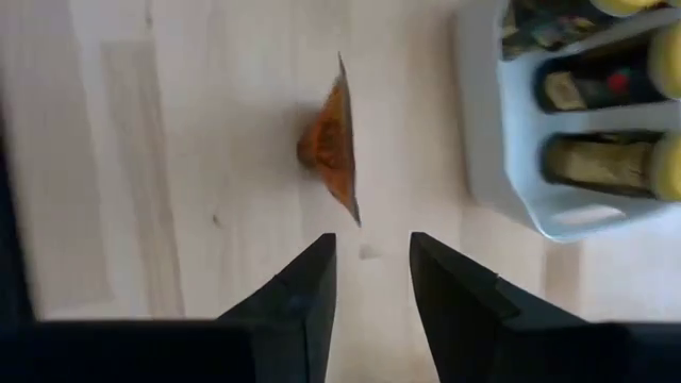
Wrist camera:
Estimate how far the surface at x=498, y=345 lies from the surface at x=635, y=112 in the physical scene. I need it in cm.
Straight line: 30.7 centimetres.
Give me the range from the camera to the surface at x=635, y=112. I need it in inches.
10.6 inches, roughly.
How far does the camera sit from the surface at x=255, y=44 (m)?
Close to 0.253 metres.
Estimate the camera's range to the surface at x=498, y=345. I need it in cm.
5.9 centimetres, roughly.
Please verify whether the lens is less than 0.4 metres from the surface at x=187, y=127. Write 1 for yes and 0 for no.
1
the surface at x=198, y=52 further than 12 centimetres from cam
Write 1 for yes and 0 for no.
1
